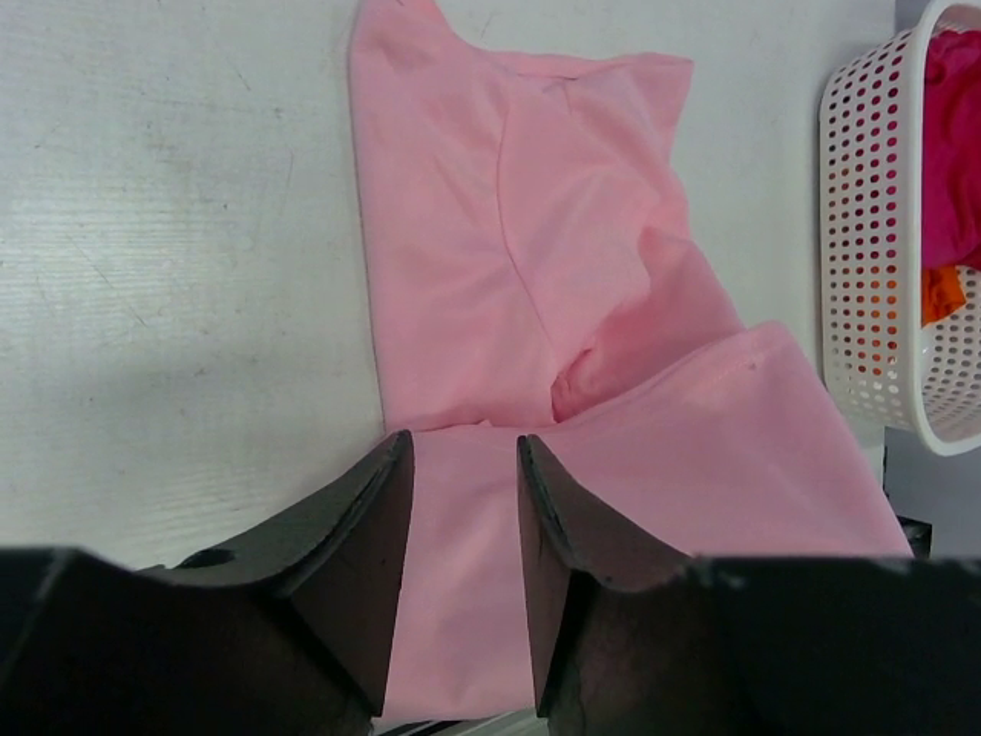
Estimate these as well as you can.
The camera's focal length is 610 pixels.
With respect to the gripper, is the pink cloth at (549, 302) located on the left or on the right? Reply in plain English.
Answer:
Should be right.
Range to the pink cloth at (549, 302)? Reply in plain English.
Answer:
That's 37.2 centimeters.
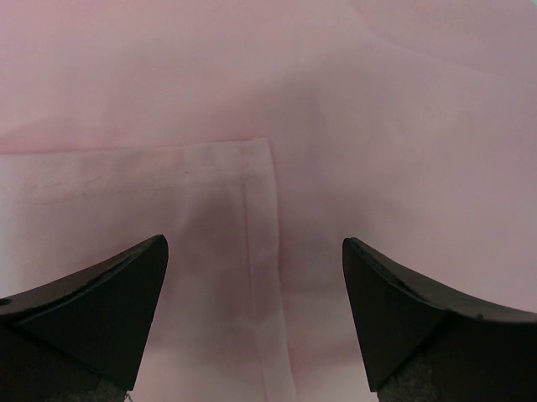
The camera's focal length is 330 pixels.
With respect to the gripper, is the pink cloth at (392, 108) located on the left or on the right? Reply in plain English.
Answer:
Should be right.
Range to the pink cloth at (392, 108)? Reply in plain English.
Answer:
That's 17.4 centimeters.
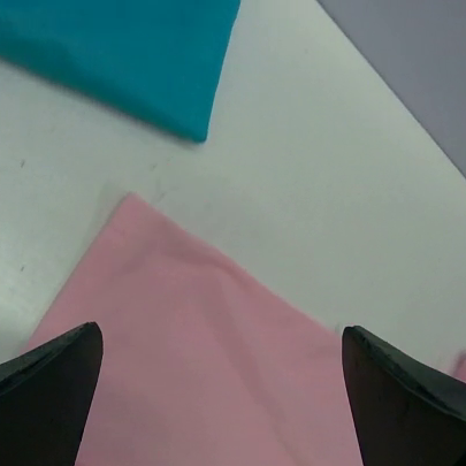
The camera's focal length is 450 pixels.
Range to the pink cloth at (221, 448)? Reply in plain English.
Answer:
That's 34.4 centimeters.
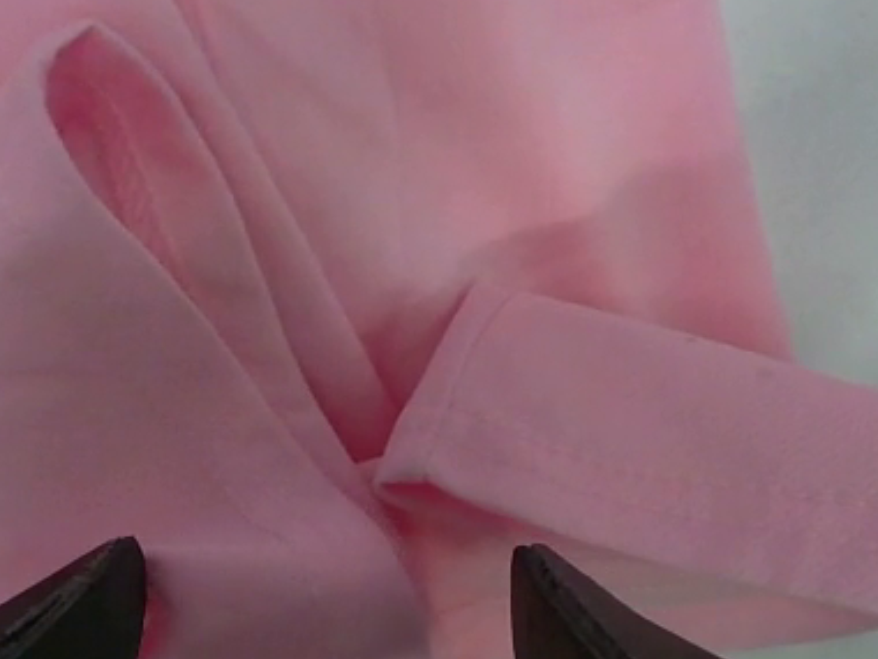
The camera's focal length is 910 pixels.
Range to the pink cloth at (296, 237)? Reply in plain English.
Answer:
That's 17.5 centimeters.
